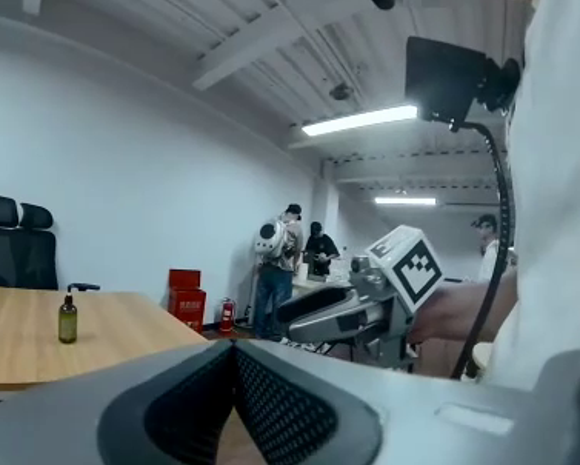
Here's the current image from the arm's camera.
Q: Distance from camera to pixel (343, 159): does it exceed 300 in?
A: nope
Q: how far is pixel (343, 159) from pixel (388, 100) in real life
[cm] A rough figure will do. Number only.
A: 164
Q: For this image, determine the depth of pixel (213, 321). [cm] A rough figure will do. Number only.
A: 222
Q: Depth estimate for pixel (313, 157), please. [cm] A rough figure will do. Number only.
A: 347
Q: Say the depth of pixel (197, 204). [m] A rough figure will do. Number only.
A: 1.96
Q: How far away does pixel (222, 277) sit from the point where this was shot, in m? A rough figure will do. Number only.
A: 2.27
